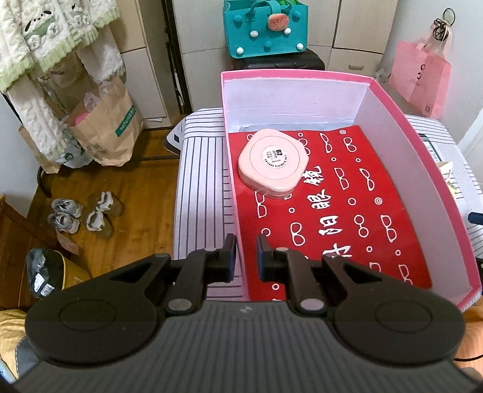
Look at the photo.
Input: Is the pink round compact located at (272, 161) narrow enough to go between the gripper's fingers at their full opening of 2 in? (Y/N)
Output: N
Input: In the wrist camera's frame, what's the left/right, up/down and forward/back translation from the pink box located at (284, 100) to the pink round compact located at (272, 161)? Report lengths in inches. Count right and down and forward as positive.
Output: [-0.8, 3.3, -0.9]
